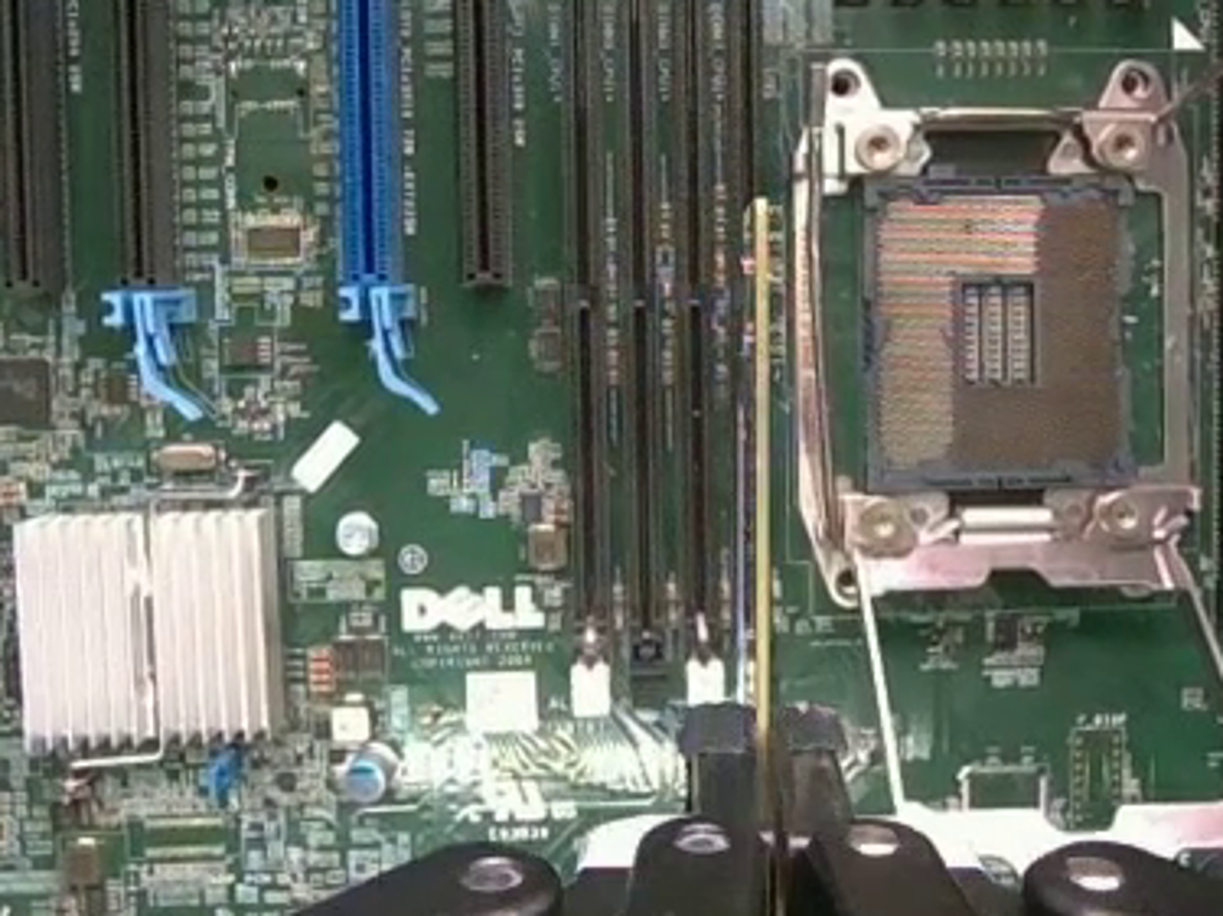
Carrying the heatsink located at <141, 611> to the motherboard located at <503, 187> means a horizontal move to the right in the frame.
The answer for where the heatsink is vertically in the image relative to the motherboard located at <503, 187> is down.
